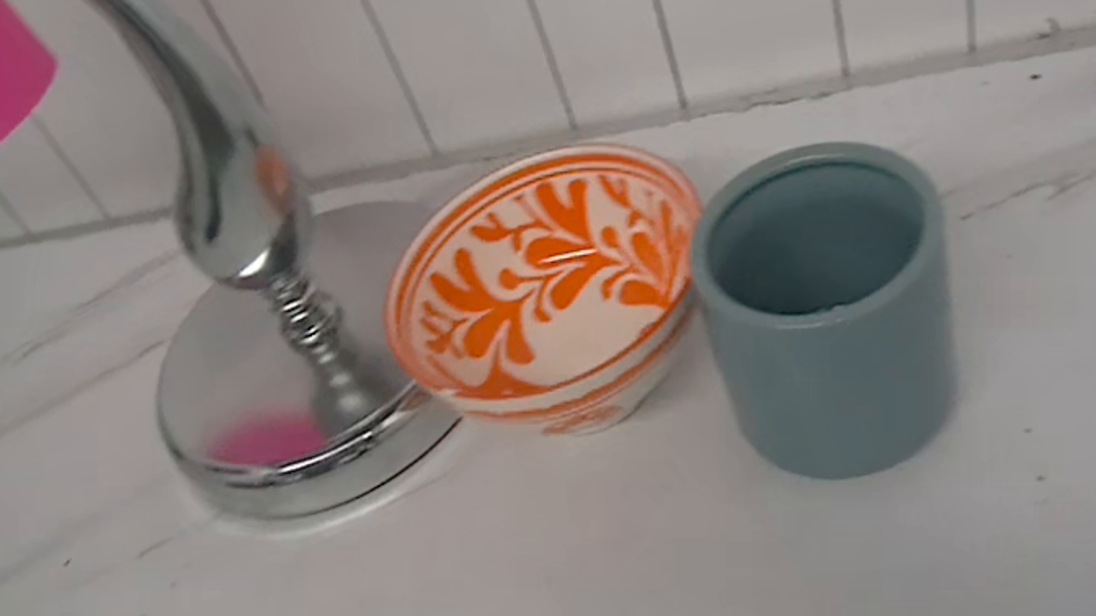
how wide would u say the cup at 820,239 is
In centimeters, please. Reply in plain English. Roughly 6.9 cm.
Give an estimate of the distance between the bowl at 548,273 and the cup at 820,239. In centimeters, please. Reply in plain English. Looks like 11.6 cm.
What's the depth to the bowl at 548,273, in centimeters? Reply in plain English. The depth is 42.2 cm.
